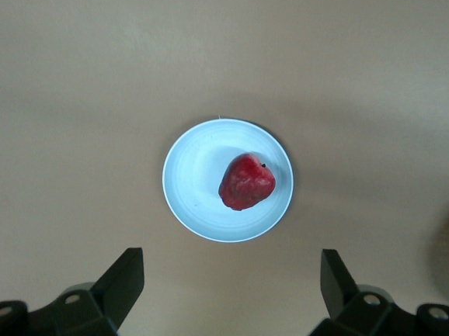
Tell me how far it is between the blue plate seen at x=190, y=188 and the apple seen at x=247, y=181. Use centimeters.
approx. 13.6 cm
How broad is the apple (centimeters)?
approx. 7.7 cm
